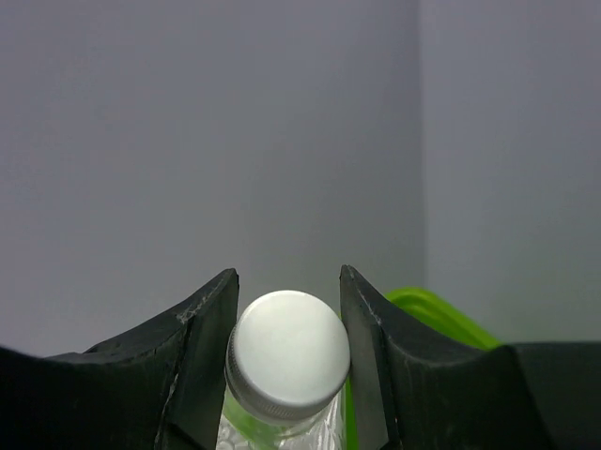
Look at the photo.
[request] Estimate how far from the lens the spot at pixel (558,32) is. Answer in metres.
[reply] 0.363 metres
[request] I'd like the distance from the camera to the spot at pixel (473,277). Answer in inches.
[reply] 21.9 inches
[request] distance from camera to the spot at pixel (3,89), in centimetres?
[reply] 33.7 centimetres
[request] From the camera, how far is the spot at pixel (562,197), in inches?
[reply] 16.2 inches
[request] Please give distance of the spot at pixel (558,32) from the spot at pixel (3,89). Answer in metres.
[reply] 0.533 metres
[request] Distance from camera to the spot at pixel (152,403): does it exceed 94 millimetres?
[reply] nope
